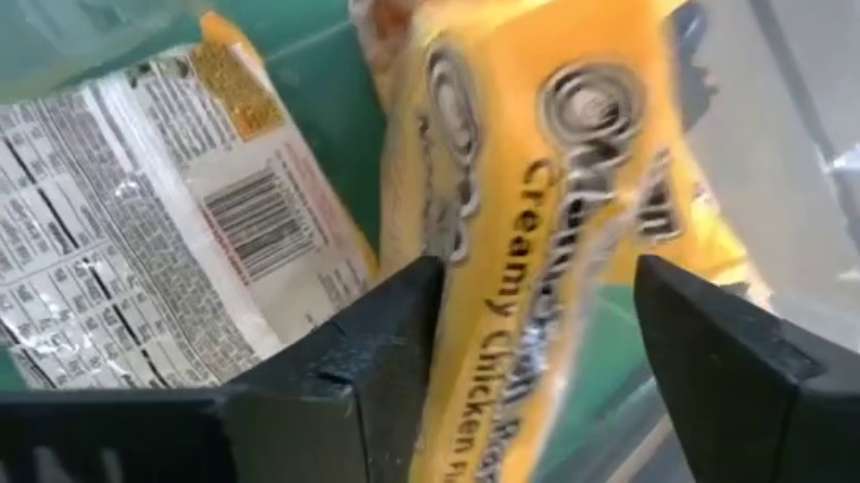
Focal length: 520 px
How long is a straight line from the fingertips to the yellow creamy-chicken packet at 545,215, in centimeters?
=> 2.8 cm
